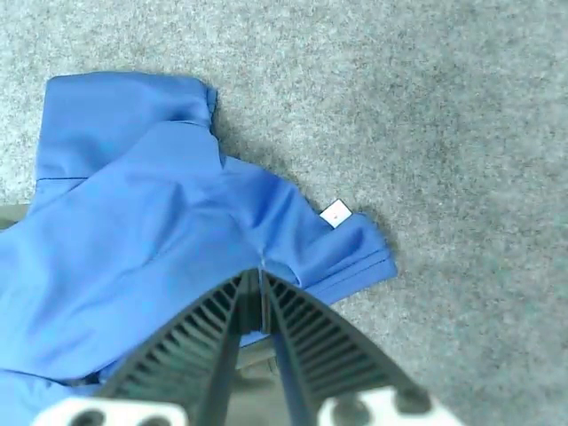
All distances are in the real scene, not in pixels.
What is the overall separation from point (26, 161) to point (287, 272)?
0.637 ft

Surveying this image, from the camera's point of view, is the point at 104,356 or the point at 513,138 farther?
the point at 513,138

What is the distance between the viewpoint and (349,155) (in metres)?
0.256

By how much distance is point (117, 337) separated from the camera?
0.676 feet

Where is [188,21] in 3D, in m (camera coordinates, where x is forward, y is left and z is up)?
(0.262, 0.061, 0.125)

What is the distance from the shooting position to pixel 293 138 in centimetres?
25.8

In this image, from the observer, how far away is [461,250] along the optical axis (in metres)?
0.253

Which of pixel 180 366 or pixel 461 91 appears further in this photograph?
pixel 461 91

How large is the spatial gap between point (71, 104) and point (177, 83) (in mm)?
64

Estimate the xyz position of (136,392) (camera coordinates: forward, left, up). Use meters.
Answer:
(0.081, 0.029, -0.036)

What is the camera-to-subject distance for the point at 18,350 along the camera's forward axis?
8.07 inches

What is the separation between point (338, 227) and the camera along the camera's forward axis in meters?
0.242

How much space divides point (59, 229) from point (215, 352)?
177 mm

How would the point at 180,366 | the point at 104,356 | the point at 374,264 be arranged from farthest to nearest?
the point at 374,264 > the point at 104,356 > the point at 180,366

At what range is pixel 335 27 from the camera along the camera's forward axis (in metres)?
0.255

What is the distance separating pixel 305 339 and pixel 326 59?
206mm

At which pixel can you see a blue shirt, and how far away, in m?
(133, 223), 0.233 m

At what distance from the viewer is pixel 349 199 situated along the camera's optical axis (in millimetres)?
257
